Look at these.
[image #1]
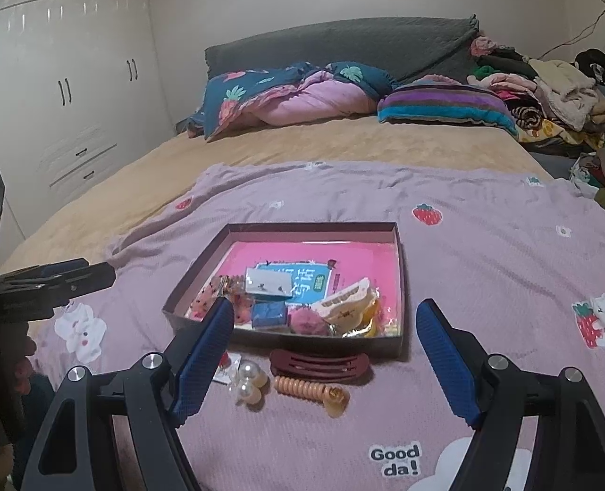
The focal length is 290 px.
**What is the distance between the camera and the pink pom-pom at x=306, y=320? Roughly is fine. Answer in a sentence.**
The camera is 31 cm from the pink pom-pom at x=306, y=320.

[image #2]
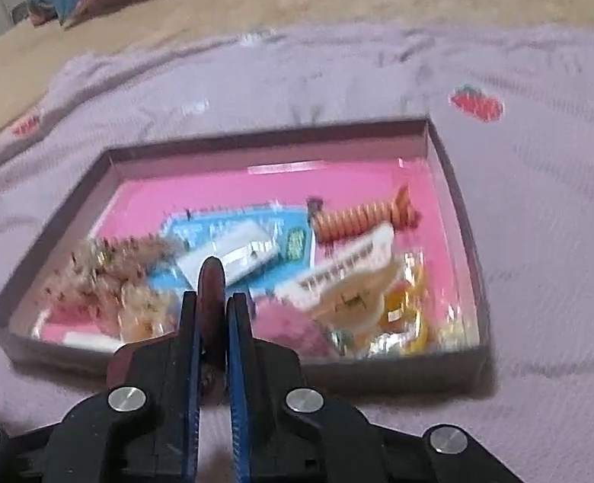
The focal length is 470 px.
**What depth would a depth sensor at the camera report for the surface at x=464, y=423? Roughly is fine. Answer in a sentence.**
The surface at x=464, y=423 sits about 22 cm away.

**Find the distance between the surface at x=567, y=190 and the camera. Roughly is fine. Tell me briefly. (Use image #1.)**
Maybe 47 cm.

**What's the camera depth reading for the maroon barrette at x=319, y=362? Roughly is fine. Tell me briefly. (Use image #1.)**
30 cm or so.

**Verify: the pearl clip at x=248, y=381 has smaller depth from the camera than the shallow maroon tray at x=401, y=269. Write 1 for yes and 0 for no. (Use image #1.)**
1

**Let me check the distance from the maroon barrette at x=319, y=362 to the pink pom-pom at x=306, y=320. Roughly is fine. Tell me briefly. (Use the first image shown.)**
5 cm

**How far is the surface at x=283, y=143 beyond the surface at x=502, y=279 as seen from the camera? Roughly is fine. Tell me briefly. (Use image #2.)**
12 cm, approximately.

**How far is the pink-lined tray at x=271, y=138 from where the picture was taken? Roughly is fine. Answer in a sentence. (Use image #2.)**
Its depth is about 40 cm.

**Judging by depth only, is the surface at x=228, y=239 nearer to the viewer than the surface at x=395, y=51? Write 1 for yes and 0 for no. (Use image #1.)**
1

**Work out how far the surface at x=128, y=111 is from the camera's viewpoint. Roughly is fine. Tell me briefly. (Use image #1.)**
Depth: 214 cm.

